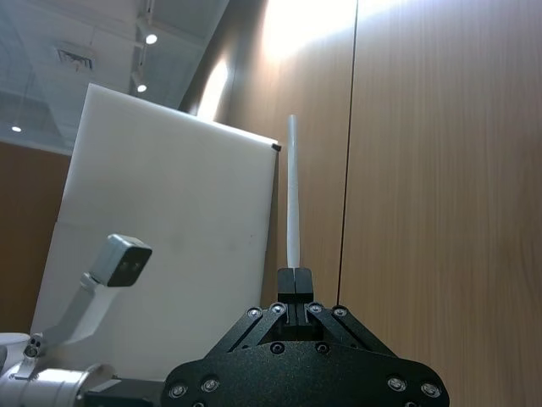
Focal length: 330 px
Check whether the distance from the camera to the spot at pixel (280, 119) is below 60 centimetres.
no
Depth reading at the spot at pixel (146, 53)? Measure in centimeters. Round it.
Roughly 379 centimetres.
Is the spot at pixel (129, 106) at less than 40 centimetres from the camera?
no
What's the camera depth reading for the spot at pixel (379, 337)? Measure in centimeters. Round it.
Roughly 53 centimetres.
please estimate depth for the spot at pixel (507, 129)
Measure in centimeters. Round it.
It's about 40 centimetres away.
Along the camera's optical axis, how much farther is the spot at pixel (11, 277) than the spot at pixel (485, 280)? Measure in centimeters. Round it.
Approximately 35 centimetres.
